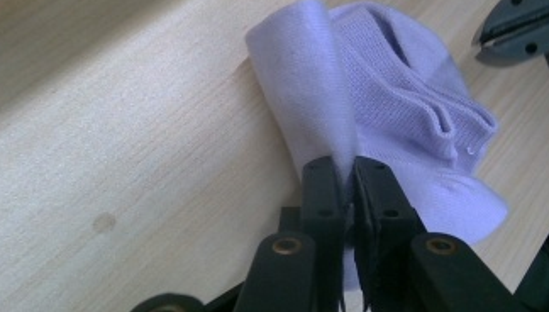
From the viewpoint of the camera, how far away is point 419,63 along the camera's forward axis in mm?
115

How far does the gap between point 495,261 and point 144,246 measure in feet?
0.51

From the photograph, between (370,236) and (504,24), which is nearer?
(370,236)

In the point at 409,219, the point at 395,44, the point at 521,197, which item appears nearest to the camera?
the point at 409,219

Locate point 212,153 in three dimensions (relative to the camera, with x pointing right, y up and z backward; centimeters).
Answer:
(-2.1, 0.1, -13.2)

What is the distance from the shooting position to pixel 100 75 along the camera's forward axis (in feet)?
0.41

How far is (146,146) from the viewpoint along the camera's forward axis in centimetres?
12.6

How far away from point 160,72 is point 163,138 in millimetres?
23

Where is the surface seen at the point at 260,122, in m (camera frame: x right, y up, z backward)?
(-0.005, 0.012, -0.138)

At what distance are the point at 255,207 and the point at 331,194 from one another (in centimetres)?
5.7

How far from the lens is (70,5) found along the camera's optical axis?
12.5cm

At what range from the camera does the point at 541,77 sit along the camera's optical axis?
0.19 metres

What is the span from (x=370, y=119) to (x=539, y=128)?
0.13 m

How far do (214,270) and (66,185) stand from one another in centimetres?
5.4

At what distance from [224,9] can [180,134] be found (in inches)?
1.97

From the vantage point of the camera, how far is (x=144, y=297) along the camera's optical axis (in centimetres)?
12.1

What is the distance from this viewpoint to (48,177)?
0.386 feet

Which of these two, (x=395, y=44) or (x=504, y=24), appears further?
(x=395, y=44)

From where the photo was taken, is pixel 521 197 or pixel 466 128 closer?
pixel 466 128

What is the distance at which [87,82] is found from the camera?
0.12 meters

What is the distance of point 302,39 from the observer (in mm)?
90

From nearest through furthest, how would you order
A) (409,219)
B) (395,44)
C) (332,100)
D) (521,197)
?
(409,219) → (332,100) → (395,44) → (521,197)

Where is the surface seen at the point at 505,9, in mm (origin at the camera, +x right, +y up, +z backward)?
(63, 40, -95)
